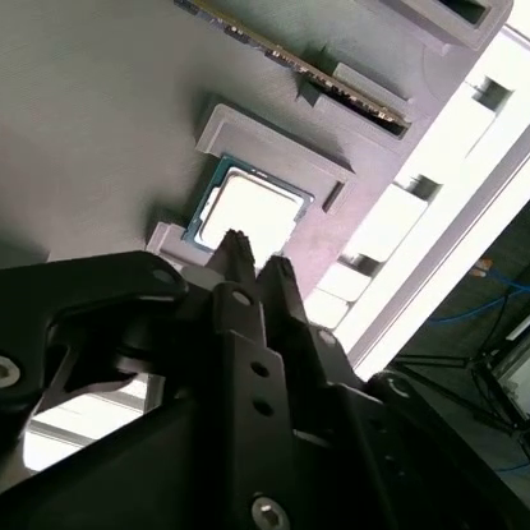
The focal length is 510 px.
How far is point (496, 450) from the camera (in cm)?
157.8
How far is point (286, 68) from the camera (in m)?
0.172
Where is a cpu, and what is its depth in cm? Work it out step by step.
Pixel: (256, 211)
Opposite edges: (203, 195), (288, 237)
Size in the image = sqrt((288 - 203)^2 + (237 - 195)^2) = 95 px
Physical size ≈ 3.6 cm
Distance from the camera = focal length * physical size / size in the image = 510 * 3.6 / 95 = 19.3 cm
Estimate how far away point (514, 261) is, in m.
1.182
